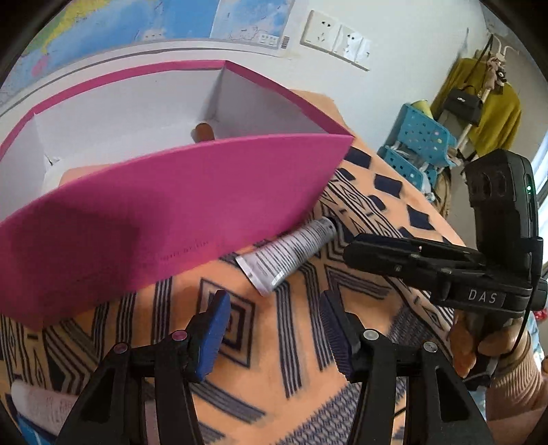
What depth does the camera see the blue basket rack seen at (418, 147) at, in inches? No need to be exact. Just the number.
25
Which would the camera see as farther away: the surface at (431, 191) or the white wall seen at (404, 89)?
surface at (431, 191)
How far apart, point to point, are the blue basket rack seen at (418, 147) and the surface at (431, 191), in inches? No need to be exact. Just the number.
12
From this vantage point, how far off is the surface at (401, 371), in inches? No need to be exact. Just the number.
2
